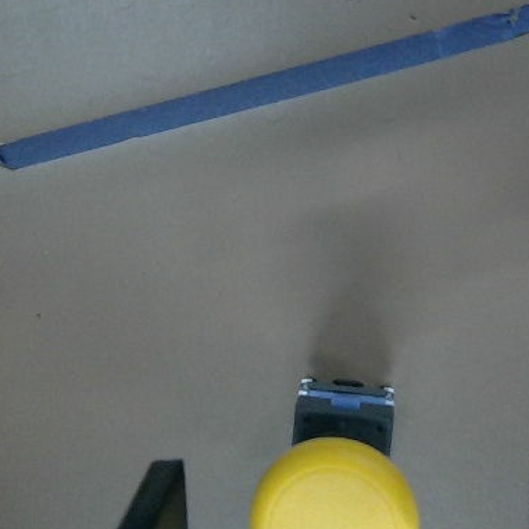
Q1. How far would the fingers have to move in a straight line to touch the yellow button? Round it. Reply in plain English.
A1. I estimate 0.01 m.

